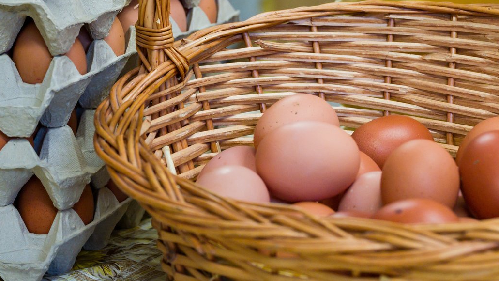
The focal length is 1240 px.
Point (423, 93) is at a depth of 0.83m.
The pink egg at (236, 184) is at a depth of 0.70m.
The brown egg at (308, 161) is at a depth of 0.72m.
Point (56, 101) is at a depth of 0.72m.
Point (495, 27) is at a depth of 0.80m.
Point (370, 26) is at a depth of 0.83m.
